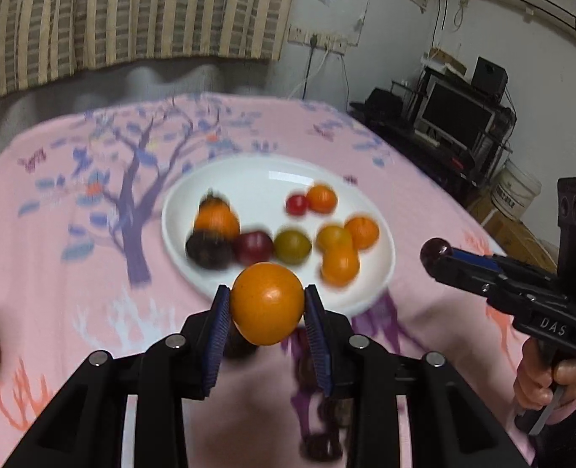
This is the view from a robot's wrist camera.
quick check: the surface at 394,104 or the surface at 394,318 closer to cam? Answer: The surface at 394,318 is nearer.
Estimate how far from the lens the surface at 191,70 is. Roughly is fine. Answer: About 84 cm.
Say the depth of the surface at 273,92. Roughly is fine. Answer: That's 109 cm.
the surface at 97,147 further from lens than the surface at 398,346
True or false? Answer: True
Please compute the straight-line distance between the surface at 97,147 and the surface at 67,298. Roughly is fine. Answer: I'd say 30 cm.
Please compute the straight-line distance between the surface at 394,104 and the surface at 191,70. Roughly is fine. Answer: approx 96 cm
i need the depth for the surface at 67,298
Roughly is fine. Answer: It's roughly 17 cm from the lens.
